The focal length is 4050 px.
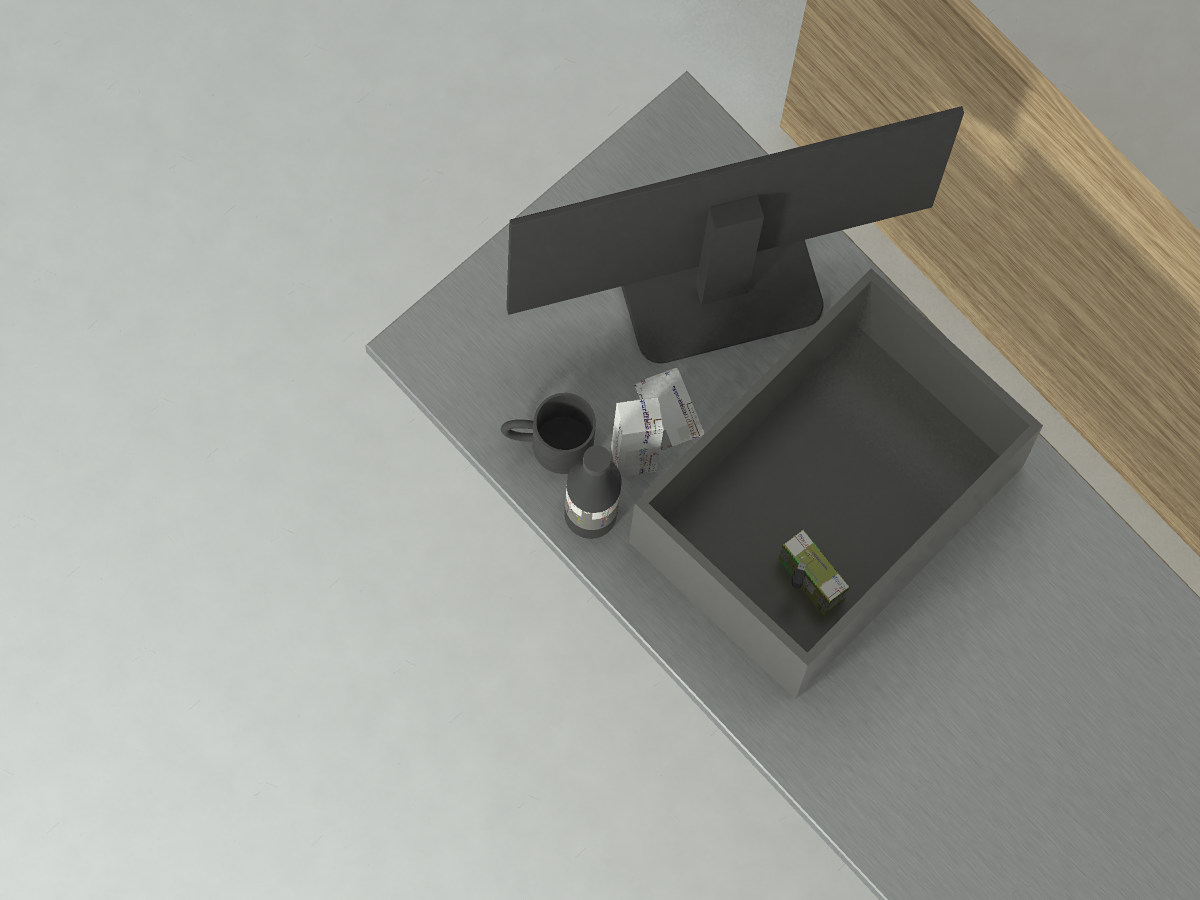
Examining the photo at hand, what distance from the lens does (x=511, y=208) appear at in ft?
17.54

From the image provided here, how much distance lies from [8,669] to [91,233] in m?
0.59

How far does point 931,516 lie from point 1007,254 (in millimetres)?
537

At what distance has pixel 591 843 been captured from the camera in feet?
16.80

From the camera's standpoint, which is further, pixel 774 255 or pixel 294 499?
pixel 294 499

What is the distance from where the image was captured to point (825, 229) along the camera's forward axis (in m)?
4.61

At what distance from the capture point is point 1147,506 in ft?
17.27

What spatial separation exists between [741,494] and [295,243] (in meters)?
0.96

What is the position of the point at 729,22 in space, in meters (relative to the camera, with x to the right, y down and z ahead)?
(0.173, -0.572, 5.428)

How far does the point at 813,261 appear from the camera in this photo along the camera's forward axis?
4.69m

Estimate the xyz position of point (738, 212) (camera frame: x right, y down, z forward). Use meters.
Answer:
(0.151, -0.258, 4.411)

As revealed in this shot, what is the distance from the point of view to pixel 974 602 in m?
4.59

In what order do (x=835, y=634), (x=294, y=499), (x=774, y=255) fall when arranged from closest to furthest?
(x=835, y=634), (x=774, y=255), (x=294, y=499)

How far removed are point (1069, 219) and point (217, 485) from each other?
1.19 m

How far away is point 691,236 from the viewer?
176.99 inches

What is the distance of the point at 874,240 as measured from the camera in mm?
5351

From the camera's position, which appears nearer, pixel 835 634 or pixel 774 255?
pixel 835 634
